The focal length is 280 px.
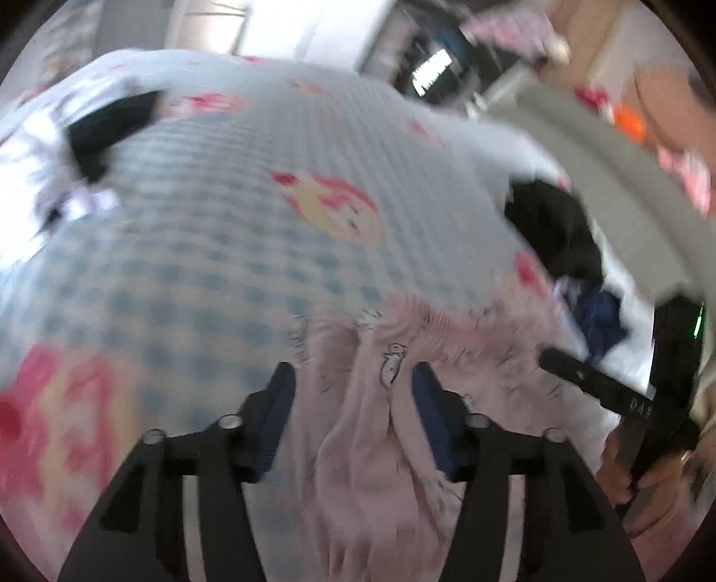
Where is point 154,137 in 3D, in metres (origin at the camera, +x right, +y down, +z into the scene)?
(-0.272, -0.220, 0.262)

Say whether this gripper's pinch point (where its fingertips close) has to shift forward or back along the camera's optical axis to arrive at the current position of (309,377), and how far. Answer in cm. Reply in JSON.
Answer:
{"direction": "forward", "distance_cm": 2.4}

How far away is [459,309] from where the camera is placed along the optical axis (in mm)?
253

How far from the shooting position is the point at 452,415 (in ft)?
0.271

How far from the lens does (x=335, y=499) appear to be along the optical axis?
11.5cm

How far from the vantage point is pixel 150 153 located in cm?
24.1

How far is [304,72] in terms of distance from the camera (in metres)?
0.722

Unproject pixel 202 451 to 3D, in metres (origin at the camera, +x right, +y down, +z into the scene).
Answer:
(-0.042, 0.044, 0.061)

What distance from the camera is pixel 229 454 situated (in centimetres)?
6.3

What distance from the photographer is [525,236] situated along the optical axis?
0.460 metres

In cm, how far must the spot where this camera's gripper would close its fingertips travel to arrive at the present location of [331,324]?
4.8

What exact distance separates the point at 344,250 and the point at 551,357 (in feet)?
0.631

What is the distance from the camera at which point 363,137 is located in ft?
1.543

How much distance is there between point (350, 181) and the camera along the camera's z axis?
1.106 feet

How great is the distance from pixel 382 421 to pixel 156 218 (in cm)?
23.9

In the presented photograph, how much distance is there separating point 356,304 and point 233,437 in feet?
0.489

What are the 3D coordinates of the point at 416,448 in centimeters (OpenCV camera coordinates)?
(3.8, 8.7, 13.8)

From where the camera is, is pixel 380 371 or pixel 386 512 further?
pixel 380 371

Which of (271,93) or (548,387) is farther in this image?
(271,93)

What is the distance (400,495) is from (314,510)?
4.8 centimetres

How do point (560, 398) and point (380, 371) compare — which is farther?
point (560, 398)

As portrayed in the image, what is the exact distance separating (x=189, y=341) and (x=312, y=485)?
0.106 metres

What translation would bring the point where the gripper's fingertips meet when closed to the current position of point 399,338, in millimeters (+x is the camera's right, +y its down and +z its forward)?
(31, -9, 40)

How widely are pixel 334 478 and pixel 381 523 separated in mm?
38

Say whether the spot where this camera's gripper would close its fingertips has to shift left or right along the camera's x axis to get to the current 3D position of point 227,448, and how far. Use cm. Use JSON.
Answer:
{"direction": "left", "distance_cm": 3.5}

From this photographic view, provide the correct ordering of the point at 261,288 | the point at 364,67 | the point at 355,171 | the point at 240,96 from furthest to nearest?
the point at 364,67, the point at 240,96, the point at 355,171, the point at 261,288

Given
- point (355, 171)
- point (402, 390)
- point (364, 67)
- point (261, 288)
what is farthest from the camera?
point (364, 67)
